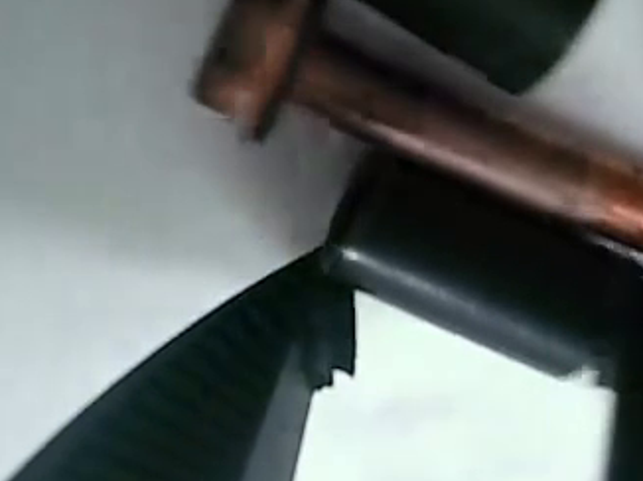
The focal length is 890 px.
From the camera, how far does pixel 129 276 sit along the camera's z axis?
13.9 cm

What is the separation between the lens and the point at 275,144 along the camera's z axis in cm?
12.4

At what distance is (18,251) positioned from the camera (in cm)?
13.9

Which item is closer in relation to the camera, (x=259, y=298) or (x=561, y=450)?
(x=259, y=298)

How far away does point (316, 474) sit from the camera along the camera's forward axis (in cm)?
15.8

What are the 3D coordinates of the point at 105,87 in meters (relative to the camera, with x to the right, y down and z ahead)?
(-0.029, -0.021, 0.121)

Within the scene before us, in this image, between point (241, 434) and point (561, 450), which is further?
point (561, 450)

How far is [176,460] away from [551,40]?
0.062 m

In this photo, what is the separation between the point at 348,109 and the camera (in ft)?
0.377

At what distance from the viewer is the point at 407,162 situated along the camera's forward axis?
0.121 meters

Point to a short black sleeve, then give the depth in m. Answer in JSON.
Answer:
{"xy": [482, 271], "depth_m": 0.118}

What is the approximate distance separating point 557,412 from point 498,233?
0.136ft

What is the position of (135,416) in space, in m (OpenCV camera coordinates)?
(-0.020, 0.019, 0.101)

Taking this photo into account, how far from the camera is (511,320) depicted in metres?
0.118

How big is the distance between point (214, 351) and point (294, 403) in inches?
0.54

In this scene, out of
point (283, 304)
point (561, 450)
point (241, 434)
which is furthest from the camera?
point (561, 450)

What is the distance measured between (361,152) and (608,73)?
3.5 centimetres

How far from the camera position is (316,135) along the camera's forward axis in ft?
0.401

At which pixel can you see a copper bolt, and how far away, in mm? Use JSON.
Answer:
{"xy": [490, 140], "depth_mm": 116}
